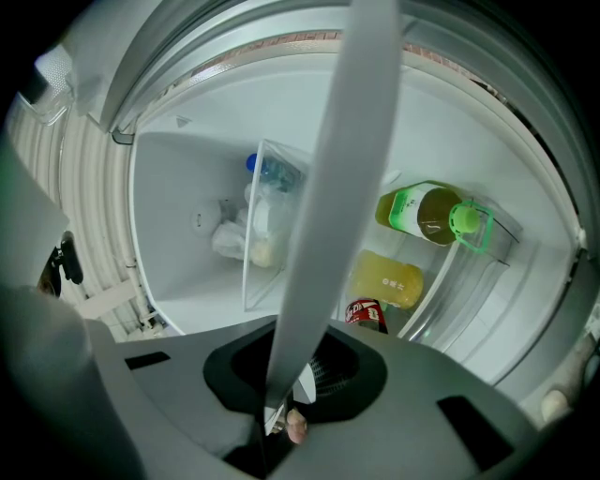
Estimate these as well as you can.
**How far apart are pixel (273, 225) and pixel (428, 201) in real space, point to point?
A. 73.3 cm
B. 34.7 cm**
B

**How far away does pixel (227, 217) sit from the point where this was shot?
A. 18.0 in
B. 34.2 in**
A

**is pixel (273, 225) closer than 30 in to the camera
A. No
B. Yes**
B

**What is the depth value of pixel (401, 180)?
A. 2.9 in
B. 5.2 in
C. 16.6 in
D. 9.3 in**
D

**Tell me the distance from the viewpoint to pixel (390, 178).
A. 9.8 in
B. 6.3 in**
A

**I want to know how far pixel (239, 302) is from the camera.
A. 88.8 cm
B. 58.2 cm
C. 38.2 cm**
C

